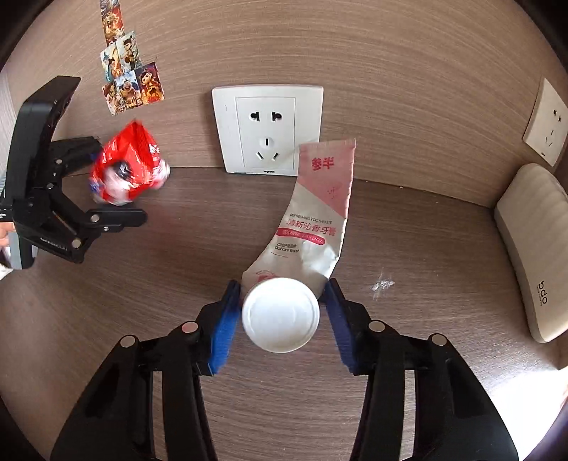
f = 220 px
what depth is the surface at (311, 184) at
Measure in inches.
~6.0 in
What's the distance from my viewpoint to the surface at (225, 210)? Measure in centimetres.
~16.9 cm
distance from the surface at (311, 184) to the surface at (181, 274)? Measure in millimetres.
~109 mm
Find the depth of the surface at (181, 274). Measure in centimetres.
~13.2 cm
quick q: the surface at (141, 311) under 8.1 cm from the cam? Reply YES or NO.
NO
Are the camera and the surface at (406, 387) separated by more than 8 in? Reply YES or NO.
NO
